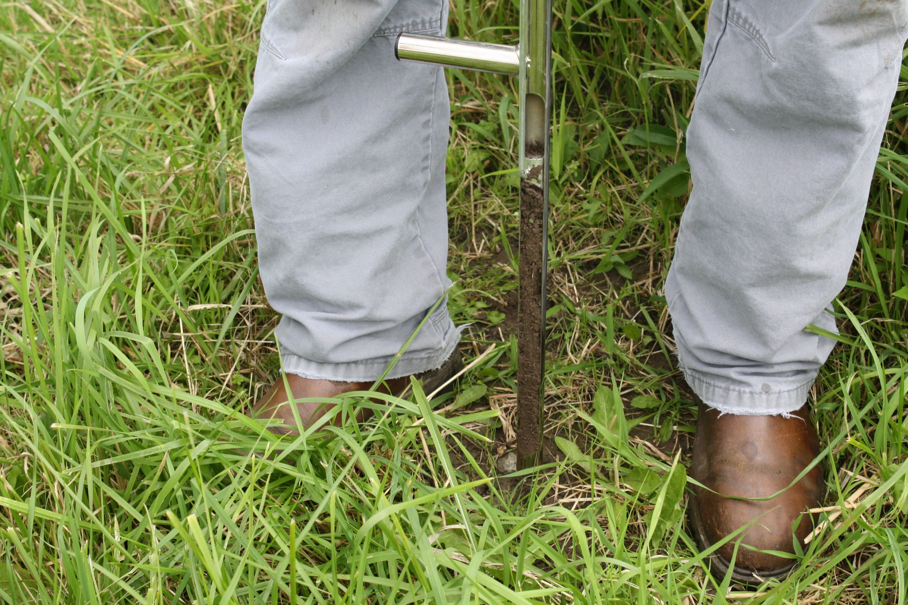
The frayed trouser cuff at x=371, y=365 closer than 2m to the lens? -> yes
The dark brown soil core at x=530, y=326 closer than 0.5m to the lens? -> no
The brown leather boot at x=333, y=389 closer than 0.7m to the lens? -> no
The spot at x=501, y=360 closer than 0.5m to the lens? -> no
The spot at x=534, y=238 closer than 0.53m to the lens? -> no
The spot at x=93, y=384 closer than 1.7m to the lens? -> yes
